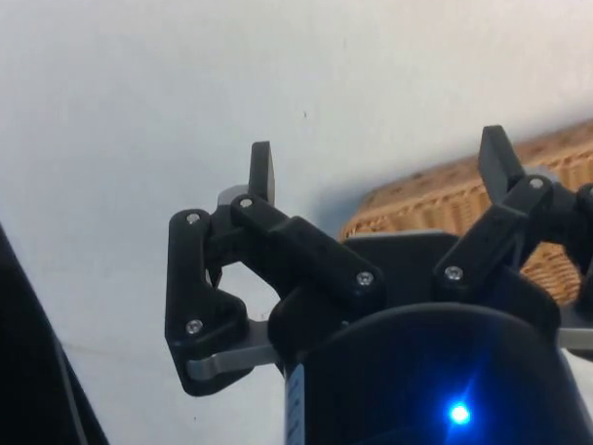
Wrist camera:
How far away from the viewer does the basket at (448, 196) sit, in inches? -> About 19.2 inches
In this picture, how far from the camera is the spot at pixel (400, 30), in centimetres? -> About 46.6 centimetres
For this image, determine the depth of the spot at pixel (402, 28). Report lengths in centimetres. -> About 46.5 centimetres
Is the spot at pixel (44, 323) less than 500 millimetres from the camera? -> No
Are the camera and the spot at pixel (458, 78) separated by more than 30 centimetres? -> Yes
